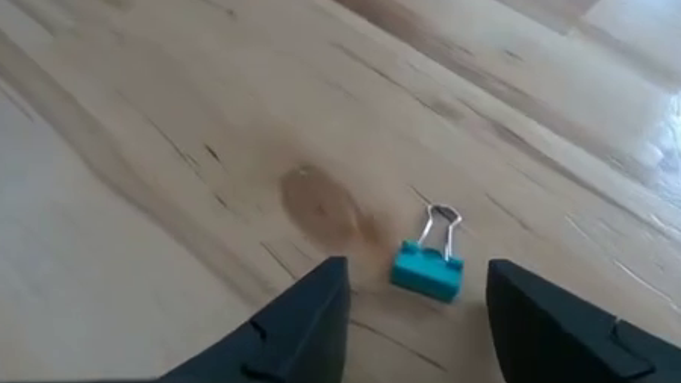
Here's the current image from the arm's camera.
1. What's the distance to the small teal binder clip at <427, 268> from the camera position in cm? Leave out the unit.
11.2
